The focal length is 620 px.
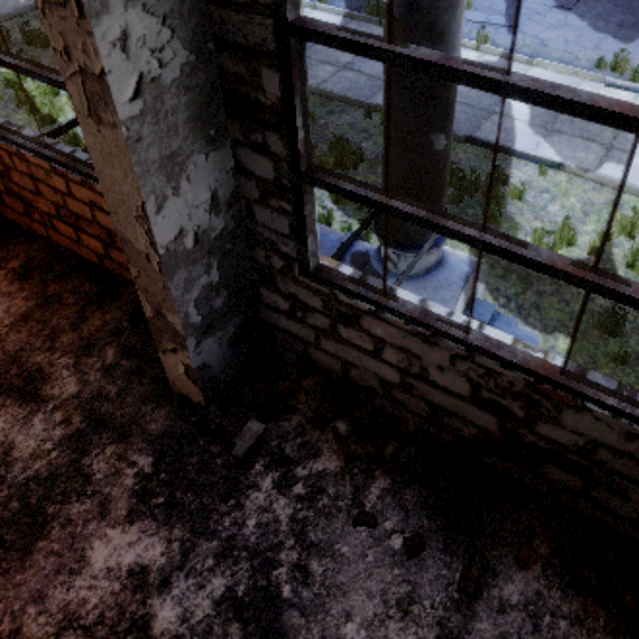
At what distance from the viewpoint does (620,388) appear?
415 cm

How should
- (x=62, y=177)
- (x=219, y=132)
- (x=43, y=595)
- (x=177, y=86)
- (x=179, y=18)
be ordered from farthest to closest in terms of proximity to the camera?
1. (x=62, y=177)
2. (x=43, y=595)
3. (x=219, y=132)
4. (x=177, y=86)
5. (x=179, y=18)

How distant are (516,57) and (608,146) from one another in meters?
3.03

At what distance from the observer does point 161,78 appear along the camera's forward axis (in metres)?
3.61

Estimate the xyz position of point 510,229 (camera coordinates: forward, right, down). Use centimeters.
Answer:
(782, 251, -119)

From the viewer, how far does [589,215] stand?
7897 mm

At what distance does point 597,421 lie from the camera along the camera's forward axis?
4135 mm

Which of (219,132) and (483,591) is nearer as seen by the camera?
(219,132)

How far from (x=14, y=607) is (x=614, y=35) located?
12951 mm

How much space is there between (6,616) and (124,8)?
4191 millimetres

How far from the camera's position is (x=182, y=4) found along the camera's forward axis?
347cm

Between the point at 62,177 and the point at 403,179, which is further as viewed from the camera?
the point at 62,177

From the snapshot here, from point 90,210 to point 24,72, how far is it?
1434 millimetres

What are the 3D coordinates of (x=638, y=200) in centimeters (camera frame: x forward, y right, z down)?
(805, 446, -165)

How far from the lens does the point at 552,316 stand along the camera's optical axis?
6.86m

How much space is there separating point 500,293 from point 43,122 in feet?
24.7

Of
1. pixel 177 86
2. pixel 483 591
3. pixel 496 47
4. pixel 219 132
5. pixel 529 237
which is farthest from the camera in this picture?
pixel 496 47

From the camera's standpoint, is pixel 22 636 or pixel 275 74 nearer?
pixel 275 74

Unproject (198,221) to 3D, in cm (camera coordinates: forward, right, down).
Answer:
(449, -84, -72)

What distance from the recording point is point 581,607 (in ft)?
14.9

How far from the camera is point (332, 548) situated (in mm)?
4965

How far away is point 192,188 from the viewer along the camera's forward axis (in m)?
4.28

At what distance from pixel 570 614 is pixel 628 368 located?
279 centimetres
